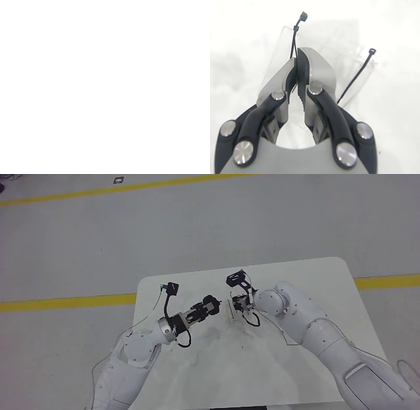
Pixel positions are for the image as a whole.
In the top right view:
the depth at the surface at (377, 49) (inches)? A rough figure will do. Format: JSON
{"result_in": 6}
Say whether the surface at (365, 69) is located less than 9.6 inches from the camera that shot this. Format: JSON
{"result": true}
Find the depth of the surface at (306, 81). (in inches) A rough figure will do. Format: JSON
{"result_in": 4}
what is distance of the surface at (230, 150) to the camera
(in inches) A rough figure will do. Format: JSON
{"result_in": 3}
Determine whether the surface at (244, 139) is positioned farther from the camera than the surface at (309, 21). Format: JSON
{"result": false}
